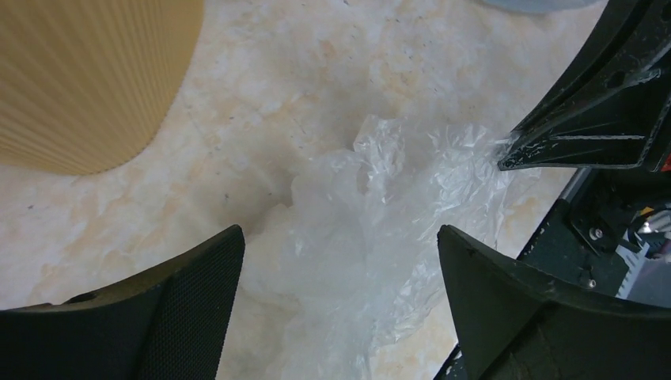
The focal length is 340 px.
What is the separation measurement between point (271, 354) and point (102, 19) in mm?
230

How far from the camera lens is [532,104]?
1.280 feet

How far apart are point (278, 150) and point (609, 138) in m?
0.23

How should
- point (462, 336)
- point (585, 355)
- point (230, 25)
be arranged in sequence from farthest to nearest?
point (230, 25) > point (462, 336) > point (585, 355)

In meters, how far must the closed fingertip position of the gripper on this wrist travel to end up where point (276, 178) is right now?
0.14

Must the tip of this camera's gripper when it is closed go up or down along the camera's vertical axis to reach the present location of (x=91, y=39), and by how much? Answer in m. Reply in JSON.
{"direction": "up", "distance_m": 0.074}

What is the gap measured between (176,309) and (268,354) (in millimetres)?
191

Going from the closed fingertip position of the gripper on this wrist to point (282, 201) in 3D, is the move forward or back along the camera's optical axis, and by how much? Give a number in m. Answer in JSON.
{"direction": "forward", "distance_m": 0.129}

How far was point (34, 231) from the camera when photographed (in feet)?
0.73

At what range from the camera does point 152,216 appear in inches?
9.66

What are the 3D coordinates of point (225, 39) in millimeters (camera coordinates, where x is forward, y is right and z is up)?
(287, -98, 127)

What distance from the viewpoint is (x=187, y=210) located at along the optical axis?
0.25 meters

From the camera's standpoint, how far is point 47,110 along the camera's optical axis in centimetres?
13.7

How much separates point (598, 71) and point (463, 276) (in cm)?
15.8

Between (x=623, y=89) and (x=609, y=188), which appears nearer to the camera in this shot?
(x=623, y=89)

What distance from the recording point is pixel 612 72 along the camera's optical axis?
178 millimetres

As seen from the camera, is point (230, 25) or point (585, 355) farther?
point (230, 25)

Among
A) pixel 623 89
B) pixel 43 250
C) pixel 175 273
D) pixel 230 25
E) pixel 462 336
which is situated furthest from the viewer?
pixel 230 25

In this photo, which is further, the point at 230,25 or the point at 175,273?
the point at 230,25

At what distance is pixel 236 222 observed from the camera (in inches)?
10.37

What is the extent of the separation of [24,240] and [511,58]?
0.48 m

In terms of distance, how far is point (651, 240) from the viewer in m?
0.40

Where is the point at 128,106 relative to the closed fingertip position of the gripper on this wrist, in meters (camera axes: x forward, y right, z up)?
(0.037, -0.117, 0.065)

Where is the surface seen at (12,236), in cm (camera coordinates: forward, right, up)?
(21.7, -21.1, -3.0)

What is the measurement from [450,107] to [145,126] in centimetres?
27.7

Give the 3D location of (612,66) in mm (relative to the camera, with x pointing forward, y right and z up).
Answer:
(178, 143, 65)

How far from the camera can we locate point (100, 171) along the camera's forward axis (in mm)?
235
